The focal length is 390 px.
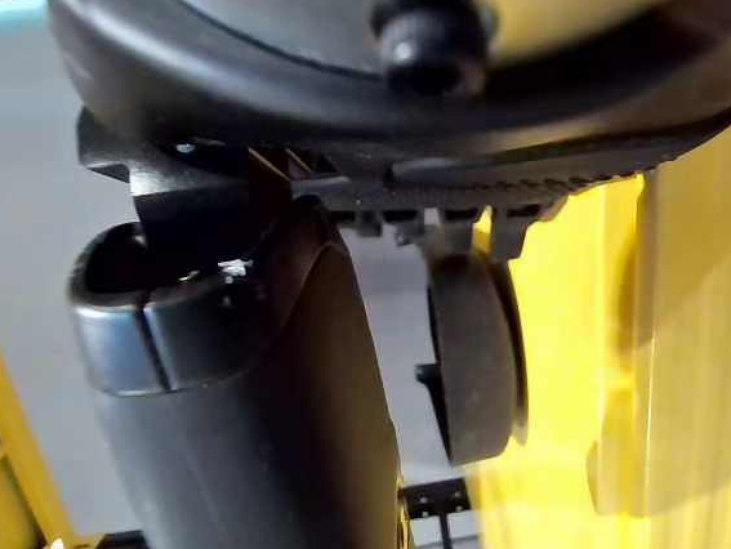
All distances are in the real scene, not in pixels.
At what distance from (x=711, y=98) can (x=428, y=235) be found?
110mm

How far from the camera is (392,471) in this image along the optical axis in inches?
3.81

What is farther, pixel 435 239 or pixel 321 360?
pixel 435 239

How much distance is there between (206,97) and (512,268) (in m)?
0.12

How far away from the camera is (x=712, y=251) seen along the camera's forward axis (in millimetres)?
74

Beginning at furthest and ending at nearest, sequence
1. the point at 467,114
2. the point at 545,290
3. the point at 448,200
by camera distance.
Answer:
the point at 545,290 → the point at 448,200 → the point at 467,114

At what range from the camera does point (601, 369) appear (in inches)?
3.71

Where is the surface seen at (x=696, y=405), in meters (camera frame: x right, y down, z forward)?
(0.073, 0.029, 0.082)

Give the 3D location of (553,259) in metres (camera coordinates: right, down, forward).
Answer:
(0.057, -0.005, 0.115)

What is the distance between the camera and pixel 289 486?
2.52 inches

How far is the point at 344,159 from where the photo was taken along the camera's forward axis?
0.06 metres

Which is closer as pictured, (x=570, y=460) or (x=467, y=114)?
(x=467, y=114)

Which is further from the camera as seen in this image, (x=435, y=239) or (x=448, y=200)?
(x=435, y=239)

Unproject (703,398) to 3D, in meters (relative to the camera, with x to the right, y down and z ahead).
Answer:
(0.074, 0.027, 0.081)

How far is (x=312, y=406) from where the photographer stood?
2.58 inches

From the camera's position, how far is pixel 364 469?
80mm

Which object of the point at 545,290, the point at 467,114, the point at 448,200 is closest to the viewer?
the point at 467,114

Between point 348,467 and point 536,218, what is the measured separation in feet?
0.21

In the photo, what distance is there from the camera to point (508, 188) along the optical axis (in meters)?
0.07

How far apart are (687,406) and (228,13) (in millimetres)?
111

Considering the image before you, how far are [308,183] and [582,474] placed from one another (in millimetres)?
125

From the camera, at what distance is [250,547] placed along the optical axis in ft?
0.21

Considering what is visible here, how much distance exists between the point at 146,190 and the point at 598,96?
0.07 metres
